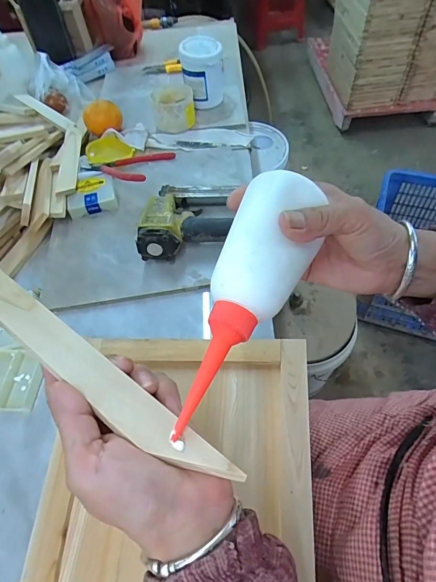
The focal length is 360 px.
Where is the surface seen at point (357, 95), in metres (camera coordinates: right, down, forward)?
(0.629, -0.879, 1.610)

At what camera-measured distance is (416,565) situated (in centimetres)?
23.8

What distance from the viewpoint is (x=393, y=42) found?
1447 millimetres

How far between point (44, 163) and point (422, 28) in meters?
1.602

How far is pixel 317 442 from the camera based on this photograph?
40.4cm

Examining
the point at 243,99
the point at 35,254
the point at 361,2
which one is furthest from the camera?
the point at 361,2

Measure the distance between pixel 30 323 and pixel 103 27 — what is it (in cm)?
89.0

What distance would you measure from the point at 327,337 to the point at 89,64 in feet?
2.742

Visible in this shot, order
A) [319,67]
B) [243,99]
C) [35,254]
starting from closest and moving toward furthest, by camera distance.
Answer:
[35,254] < [243,99] < [319,67]

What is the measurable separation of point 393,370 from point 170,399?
1040 millimetres

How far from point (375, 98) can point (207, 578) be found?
1926 mm

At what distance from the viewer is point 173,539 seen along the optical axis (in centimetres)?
17.3

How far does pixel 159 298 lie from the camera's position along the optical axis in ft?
1.524

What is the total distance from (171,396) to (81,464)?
6.3 cm

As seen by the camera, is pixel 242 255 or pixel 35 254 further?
pixel 35 254

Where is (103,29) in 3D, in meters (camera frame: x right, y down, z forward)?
(-0.268, -0.614, 0.843)

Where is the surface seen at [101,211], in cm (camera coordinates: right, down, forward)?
(-18.2, -12.5, 56.0)

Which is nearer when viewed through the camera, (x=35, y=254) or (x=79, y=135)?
(x=35, y=254)

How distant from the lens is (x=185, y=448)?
0.636 feet

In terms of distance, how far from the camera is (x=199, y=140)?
66.0cm

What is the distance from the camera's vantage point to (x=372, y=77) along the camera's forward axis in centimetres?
154.8

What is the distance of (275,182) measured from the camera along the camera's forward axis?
0.801 feet

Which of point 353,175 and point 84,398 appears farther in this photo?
point 353,175
